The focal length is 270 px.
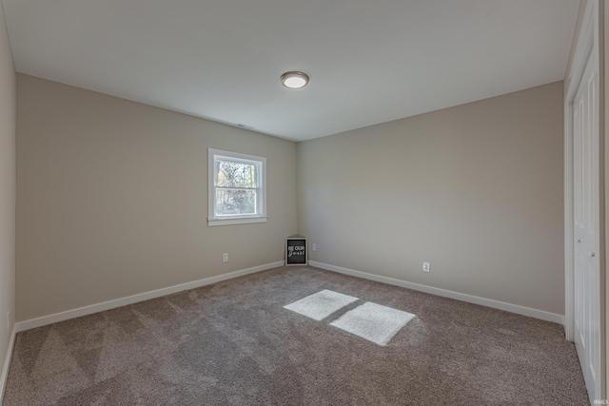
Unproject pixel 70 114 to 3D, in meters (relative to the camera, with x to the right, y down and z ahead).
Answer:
(-2.45, -0.93, 2.84)

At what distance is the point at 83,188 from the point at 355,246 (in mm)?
3677

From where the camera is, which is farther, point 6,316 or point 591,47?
point 6,316

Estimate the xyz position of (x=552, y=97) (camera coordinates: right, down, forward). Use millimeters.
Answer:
(2510, -1069, 2734)

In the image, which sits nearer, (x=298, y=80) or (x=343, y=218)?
(x=298, y=80)

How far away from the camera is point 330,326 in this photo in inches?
104

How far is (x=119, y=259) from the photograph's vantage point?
3.17 meters

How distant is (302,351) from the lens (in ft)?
7.26

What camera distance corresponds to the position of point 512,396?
5.61 ft

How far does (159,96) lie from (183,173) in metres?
1.04

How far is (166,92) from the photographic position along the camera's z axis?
9.86 feet

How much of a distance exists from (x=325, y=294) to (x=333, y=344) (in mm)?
1241

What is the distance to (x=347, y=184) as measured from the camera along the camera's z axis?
453cm

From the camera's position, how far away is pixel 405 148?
12.5 ft

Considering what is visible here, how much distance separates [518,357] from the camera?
2.13 m

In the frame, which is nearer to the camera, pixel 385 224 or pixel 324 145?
pixel 385 224

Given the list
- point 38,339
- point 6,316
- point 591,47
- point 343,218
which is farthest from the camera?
point 343,218

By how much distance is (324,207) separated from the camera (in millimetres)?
4891

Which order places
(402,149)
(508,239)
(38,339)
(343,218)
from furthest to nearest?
1. (343,218)
2. (402,149)
3. (508,239)
4. (38,339)

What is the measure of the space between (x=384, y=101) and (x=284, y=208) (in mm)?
2681

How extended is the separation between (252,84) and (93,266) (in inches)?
104

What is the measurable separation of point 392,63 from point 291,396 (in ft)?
8.83

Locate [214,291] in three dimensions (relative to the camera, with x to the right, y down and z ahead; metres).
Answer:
(-1.22, 1.20, 3.67)
